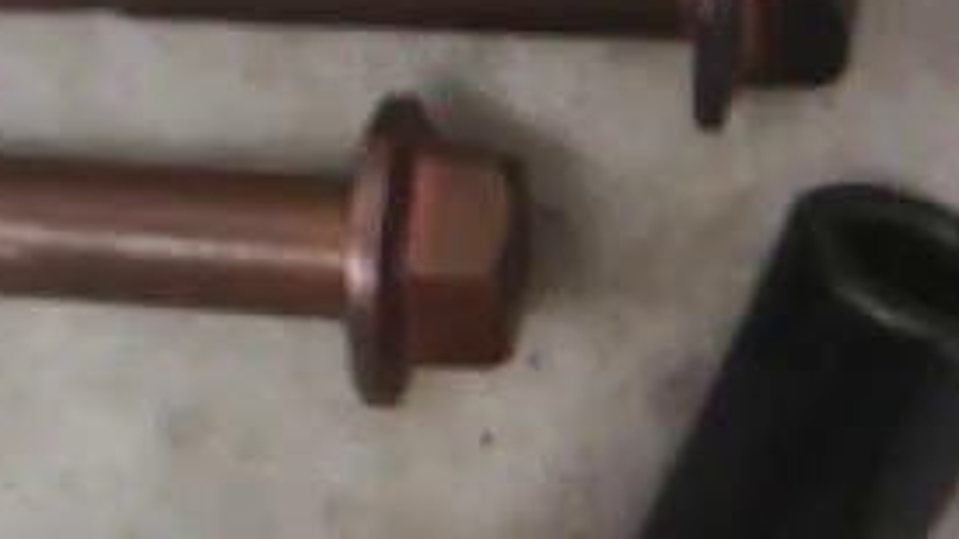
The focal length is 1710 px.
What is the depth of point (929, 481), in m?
0.121
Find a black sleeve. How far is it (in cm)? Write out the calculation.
Location: (838, 449)
Edges: (707, 391), (945, 510)
Size in the image = sqrt((945 - 707)^2 + (510 - 391)^2) = 266 px
True size: about 1.9 cm
Depth = focal length * true size / size in the image = 1710 * 1.9 / 266 = 12.2 cm
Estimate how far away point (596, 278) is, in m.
0.130
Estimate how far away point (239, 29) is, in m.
0.122
